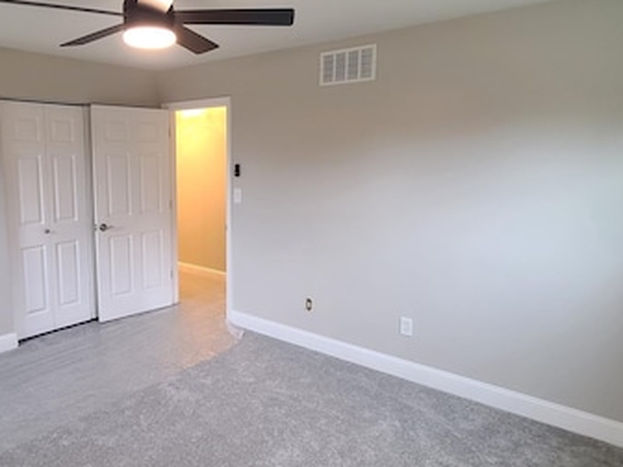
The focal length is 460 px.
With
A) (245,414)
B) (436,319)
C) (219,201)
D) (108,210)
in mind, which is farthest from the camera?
(219,201)

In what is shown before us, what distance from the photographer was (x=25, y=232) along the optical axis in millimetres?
3563

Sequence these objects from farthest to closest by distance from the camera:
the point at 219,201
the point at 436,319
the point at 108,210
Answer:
the point at 219,201
the point at 108,210
the point at 436,319

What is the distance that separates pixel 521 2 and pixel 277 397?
2762 mm

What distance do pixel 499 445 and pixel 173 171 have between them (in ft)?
11.8

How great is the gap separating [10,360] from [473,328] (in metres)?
3.39

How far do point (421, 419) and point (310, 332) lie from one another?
120 centimetres

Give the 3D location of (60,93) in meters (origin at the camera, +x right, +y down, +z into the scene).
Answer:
(-2.18, -1.21, 3.65)

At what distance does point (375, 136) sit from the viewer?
3.44m

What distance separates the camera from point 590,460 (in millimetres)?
2747

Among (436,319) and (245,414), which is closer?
(245,414)

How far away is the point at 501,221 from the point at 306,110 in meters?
1.61

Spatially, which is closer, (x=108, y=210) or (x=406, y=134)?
(x=406, y=134)

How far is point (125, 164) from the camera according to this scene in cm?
423

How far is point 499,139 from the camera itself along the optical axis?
3029mm

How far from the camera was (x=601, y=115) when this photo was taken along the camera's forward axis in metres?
2.76

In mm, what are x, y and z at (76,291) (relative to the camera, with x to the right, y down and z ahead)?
(-2220, 551, 4033)

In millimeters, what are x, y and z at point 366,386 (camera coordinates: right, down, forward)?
(335, 1057, 3363)

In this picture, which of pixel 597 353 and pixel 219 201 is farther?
pixel 219 201

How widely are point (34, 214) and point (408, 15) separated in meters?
3.24

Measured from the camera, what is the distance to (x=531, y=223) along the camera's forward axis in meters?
3.01

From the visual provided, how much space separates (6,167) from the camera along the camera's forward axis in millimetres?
3379

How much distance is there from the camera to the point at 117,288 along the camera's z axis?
14.1 ft
